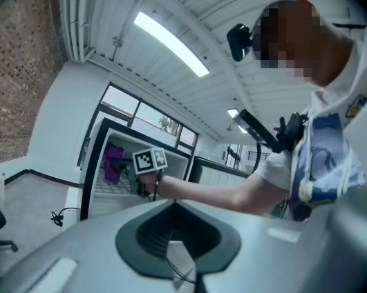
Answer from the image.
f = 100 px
Farther one, the point at x=194, y=141 or the point at x=106, y=116? -> Seen from the camera, of the point at x=194, y=141 and the point at x=106, y=116 the further one is the point at x=194, y=141.
Farther one, the point at x=246, y=143 or the point at x=148, y=74? -> Seen from the camera, of the point at x=246, y=143 and the point at x=148, y=74 the further one is the point at x=246, y=143.
Farther one, the point at x=220, y=168 or the point at x=115, y=184? -> Seen from the camera, of the point at x=220, y=168 and the point at x=115, y=184 the further one is the point at x=220, y=168.
What depth would a depth sensor at the camera report for the point at x=115, y=108? -> In this image, the depth of the point at x=115, y=108 is roughly 2.07 m.
How far do you reckon the point at x=246, y=143 is from the point at x=106, y=116? -> The vector from the point at x=246, y=143 to the point at x=106, y=116 has a length of 4.47 m.
